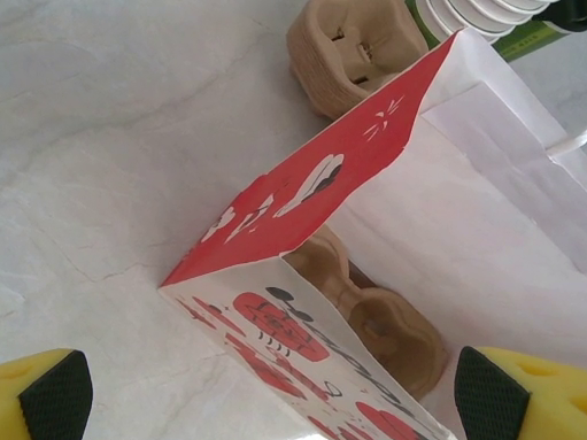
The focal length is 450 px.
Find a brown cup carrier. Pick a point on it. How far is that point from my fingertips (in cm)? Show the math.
Where the fingertips would meet: pixel (273, 372), depth ≈ 9.3 cm
Brown cup carrier: pixel (353, 38), depth ≈ 41.6 cm
Ahead = object depth - fingertip depth = 41.6 - 9.3 = 32.3 cm
Right of the fingertips ≈ 7.7 cm
Down from the fingertips ≈ -18.6 cm
Total distance = √(ahead² + right² + down²) = √(32.3² + 7.7² + (-18.6)²) = 38.1 cm
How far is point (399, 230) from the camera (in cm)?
29.3
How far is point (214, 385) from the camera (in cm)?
35.5
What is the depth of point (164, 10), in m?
0.412
